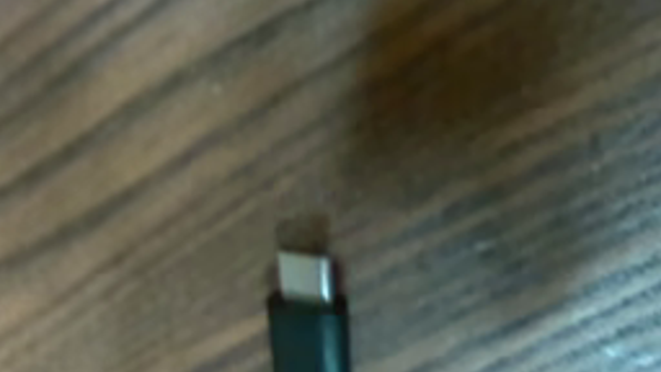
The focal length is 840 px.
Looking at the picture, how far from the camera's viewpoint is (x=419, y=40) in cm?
11.1

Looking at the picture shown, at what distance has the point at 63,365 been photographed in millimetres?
133

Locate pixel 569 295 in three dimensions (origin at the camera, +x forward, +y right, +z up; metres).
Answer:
(0.118, 0.034, -0.016)

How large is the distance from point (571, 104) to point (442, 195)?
0.021m

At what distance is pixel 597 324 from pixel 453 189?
0.029 metres

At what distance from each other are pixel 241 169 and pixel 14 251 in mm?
39

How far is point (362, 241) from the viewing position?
0.394 ft

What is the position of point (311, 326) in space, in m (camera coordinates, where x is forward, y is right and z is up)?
(0.122, -0.003, -0.021)

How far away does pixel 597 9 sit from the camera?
0.349 ft

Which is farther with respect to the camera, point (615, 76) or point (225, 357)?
point (225, 357)

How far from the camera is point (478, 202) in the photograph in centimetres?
11.6

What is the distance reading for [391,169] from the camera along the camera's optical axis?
11.6 centimetres

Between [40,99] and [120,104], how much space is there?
0.012m

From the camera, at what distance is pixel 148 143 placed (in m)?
0.120

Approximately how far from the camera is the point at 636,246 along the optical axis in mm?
115

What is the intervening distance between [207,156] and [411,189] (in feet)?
0.096

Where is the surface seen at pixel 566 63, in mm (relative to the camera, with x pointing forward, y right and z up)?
(109, 31, 16)

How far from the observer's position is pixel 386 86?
4.45 inches

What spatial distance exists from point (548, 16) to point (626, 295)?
41 millimetres
